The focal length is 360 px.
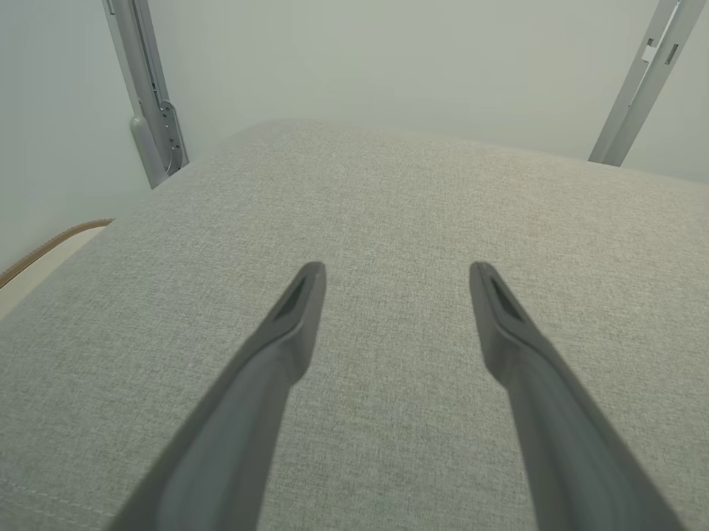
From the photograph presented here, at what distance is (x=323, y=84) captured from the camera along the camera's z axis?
2.482 feet

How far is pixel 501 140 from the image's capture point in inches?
29.02

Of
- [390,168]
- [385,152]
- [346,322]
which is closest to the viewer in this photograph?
[346,322]

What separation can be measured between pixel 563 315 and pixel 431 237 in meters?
0.113

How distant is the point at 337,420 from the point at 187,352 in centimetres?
9.6

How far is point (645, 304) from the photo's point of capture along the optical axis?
0.242 meters

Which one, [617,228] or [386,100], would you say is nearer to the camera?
[617,228]

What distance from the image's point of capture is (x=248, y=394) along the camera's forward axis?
2.78 inches

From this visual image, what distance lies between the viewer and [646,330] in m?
0.227

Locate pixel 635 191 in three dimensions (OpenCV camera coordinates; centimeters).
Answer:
(32.0, -8.5, 37.6)

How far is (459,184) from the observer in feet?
1.173

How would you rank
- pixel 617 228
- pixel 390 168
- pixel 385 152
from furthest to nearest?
pixel 385 152 → pixel 390 168 → pixel 617 228

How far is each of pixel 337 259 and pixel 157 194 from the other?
21.0cm

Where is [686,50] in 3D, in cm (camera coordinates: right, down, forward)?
(59.5, -38.8, 55.9)

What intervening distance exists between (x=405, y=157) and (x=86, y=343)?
1.079ft

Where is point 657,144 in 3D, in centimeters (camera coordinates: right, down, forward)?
(62.6, -25.0, 66.9)

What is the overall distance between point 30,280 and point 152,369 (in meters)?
0.485

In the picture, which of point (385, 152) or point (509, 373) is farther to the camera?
point (385, 152)

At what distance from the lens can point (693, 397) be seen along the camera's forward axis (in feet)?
0.640

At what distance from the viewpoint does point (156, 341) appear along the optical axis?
0.223 metres

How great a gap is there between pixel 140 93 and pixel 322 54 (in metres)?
0.387

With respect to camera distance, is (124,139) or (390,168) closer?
(390,168)

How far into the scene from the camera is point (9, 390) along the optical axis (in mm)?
207
